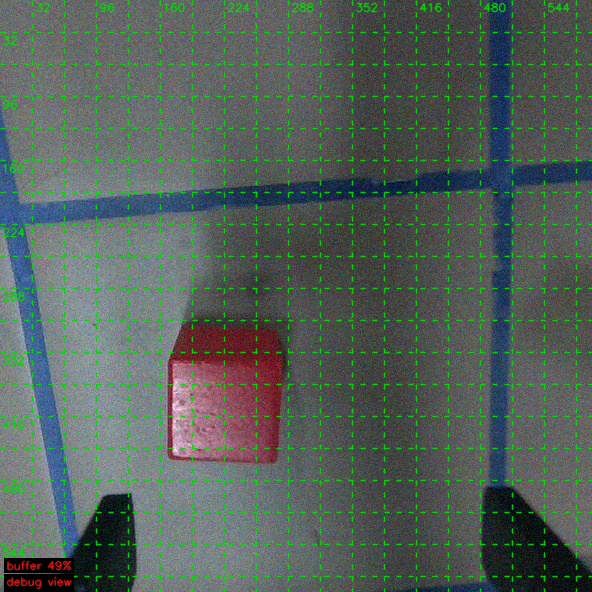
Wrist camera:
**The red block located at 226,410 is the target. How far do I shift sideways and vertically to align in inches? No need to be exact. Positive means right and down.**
(-1, +0)

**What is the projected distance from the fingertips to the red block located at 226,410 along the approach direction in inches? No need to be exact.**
3

